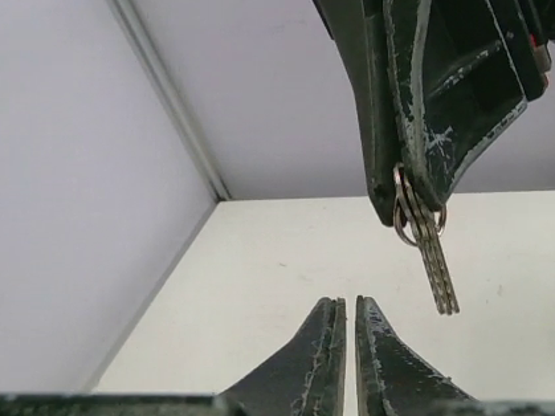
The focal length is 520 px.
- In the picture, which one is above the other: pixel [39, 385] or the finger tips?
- the finger tips
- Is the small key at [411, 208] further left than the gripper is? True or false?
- false
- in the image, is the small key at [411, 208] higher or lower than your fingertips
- higher
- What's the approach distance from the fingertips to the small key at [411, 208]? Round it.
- roughly 0.02 m
